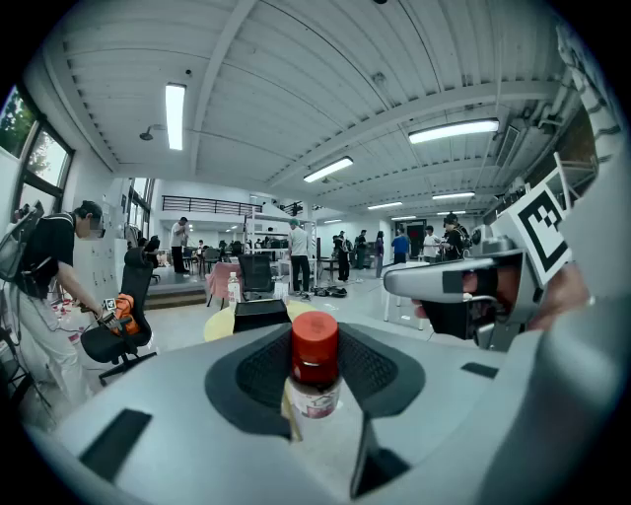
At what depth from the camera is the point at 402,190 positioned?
4.207 meters

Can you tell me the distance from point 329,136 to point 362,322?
2939mm

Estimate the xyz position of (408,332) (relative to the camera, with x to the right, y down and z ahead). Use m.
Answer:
(1.176, 1.016, 1.565)

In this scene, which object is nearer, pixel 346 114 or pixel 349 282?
pixel 346 114

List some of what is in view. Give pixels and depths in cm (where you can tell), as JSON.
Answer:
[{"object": "red cap", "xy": [315, 336]}, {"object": "black box", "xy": [260, 315], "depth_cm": 62.6}]

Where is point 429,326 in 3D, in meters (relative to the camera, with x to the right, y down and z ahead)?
(1.538, 1.007, 1.597)

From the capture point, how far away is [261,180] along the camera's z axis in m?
3.626

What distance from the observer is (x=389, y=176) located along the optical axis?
129.98 inches

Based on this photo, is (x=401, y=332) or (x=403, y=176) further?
(x=403, y=176)

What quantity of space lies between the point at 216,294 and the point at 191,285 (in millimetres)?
1051

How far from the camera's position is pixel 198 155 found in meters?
2.118

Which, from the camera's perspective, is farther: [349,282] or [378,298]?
[349,282]

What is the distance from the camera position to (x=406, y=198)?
15.331ft

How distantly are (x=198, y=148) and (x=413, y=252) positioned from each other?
22.866 ft

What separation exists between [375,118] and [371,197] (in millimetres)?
3621

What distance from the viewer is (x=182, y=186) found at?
151.41 inches

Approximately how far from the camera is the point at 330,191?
14.916ft

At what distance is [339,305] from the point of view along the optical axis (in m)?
2.632
